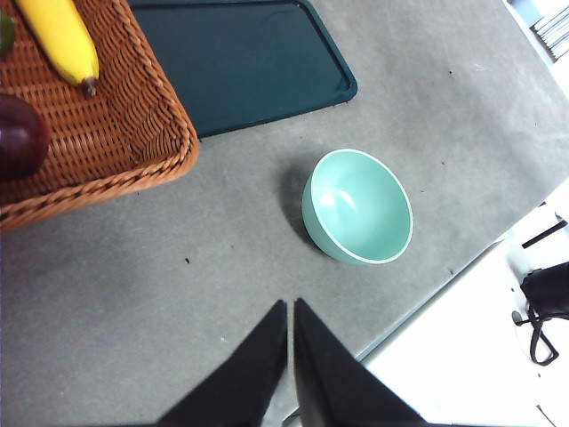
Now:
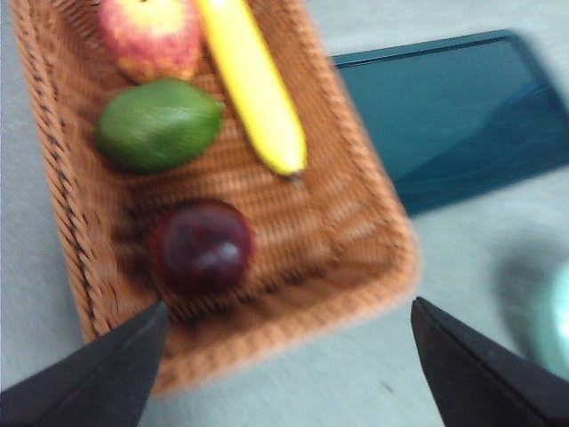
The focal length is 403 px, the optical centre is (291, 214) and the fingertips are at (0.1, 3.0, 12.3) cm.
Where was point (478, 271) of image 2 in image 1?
[264, 175]
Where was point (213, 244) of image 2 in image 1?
[1, 126]
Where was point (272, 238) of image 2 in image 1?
[73, 144]
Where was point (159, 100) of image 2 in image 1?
out of view
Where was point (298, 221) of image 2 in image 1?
[98, 131]
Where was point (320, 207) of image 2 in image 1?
[118, 119]
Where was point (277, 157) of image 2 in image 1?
[70, 67]
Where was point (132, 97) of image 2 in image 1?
out of view
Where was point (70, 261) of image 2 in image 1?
out of view
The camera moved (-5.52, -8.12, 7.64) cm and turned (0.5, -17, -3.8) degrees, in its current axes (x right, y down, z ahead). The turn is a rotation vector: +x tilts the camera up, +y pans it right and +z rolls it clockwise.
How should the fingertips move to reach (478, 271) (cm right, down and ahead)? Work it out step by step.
Same point in image 1: (264, 175)
Lens distortion: small
Corrected for the turn = (264, 175) rotated by (-0.5, 17, 3.8) degrees = (388, 180)
Parallax in y = 180 − 271 = -91 px
Pixels from centre = 180 − 214 = -34 px
Depth = (focal length × move down − pixels from centre × move ahead) / parallax = (403 × (-8.12) − (-34) × 7.64) / (-91) = (-3272.36 − (-259.76)) / (-91) = -3012.6 / (-91) = 33.1 cm
Right of the camera = (x − centre x) × depth / focal length = (478 − 291) × 33.1 / 403 = 15.4 cm
Down from the camera = (y − centre y) × depth / focal length = (271 − 214) × 33.1 / 403 = 4.7 cm
From the fingertips = (right, down, depth) − fingertips = (15.4, 4.7, 33.1) − (0.1, 3.0, 12.3) = (15.3, 1.7, 20.8) cm
Between the fingers? no
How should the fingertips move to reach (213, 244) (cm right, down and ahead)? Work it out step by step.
Same point in image 1: (1, 126)
Lens distortion: small
Corrected for the turn = (1, 126) rotated by (-0.5, 17, 3.8) degrees = (160, 129)
Parallax in y = 129 − 244 = -115 px
Pixels from centre = 129 − 214 = -85 px
Depth = (focal length × move down − pixels from centre × move ahead) / parallax = (403 × (-8.12) − (-85) × 7.64) / (-115) = (-3272.36 − (-649.4)) / (-115) = -2622.96 / (-115) = 22.8 cm
Right of the camera = (x − centre x) × depth / focal length = (213 − 291) × 22.8 / 403 = -4.4 cm
Down from the camera = (y − centre y) × depth / focal length = (244 − 214) × 22.8 / 403 = 1.7 cm
From the fingertips = (right, down, depth) − fingertips = (-4.4, 1.7, 22.8) − (0.1, 3.0, 12.3) = (-4.5, -1.3, 10.5) cm
Between the fingers? no
